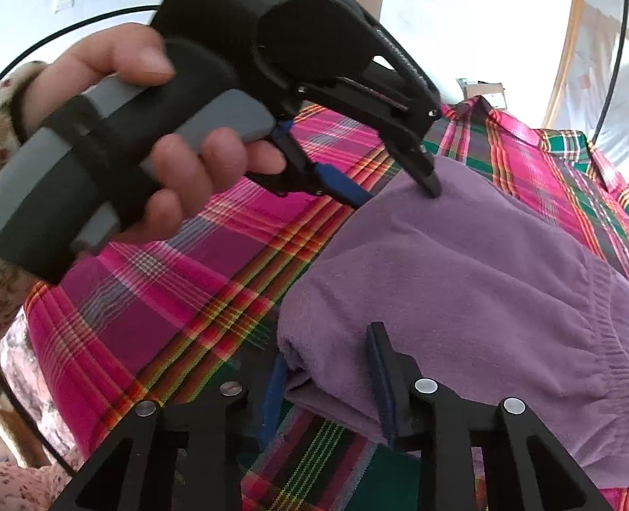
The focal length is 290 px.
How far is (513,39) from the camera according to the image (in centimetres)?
86.1

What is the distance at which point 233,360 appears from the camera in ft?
0.412

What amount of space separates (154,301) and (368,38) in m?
0.165

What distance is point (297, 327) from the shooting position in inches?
4.27

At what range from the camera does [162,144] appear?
77 millimetres

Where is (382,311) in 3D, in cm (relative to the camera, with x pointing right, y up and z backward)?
(3.0, -2.5, -12.5)

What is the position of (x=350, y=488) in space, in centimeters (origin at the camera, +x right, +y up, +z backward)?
(1.2, -8.9, -8.5)

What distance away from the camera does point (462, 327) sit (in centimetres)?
11.6

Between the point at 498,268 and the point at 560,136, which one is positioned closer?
the point at 498,268

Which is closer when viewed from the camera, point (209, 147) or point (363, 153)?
point (209, 147)

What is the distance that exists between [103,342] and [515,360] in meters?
0.203

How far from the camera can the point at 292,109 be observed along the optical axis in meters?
0.116

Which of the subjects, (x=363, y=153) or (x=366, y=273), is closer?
(x=366, y=273)

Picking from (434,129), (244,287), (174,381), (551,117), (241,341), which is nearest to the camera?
(174,381)

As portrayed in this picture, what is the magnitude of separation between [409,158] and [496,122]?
496 mm

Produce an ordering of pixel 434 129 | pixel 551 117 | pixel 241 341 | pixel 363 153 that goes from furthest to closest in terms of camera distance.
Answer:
pixel 551 117
pixel 434 129
pixel 363 153
pixel 241 341

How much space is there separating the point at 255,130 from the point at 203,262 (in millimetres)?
94

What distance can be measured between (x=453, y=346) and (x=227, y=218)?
16.6 centimetres

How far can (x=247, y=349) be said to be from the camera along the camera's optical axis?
131mm

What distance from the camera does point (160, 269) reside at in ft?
0.536

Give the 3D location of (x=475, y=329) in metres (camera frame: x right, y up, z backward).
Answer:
(0.071, -0.033, -0.113)

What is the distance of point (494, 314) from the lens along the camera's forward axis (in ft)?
0.393

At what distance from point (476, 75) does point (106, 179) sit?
1.605 meters
